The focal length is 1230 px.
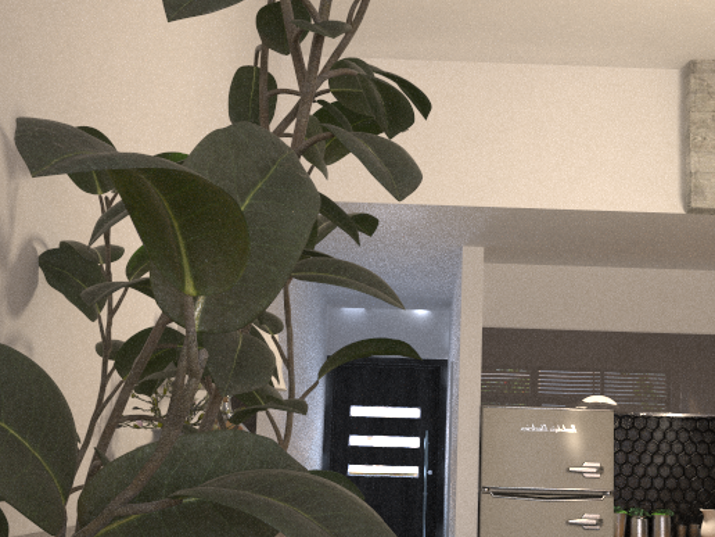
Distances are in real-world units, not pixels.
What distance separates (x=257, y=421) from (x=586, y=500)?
236 centimetres

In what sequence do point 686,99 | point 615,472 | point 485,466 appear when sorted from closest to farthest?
point 686,99 → point 485,466 → point 615,472

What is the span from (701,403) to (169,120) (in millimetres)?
5144

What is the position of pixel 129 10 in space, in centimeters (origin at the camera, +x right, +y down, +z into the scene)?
(-60, -69, 330)

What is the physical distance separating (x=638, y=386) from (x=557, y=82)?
231cm

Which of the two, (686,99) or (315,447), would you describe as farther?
(315,447)

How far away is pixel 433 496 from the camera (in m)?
11.1

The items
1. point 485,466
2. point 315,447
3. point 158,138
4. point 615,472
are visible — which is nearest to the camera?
point 158,138

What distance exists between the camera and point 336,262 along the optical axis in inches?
58.0

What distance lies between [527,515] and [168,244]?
22.5ft

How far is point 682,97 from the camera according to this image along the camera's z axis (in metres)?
6.71

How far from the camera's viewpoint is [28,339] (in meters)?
2.56

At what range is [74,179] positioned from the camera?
8.17 ft

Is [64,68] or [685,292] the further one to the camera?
[685,292]

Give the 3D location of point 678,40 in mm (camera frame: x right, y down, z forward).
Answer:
(1674, -1187, 6286)

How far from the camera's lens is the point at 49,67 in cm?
262

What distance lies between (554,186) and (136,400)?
363cm

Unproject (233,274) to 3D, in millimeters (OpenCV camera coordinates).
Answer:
(-92, 4, 923)

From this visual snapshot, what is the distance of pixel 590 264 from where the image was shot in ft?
27.5

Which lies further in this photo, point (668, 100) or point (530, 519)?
point (530, 519)

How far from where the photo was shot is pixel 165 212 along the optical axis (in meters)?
0.91

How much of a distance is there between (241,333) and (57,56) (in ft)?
4.88

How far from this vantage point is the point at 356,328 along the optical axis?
443 inches
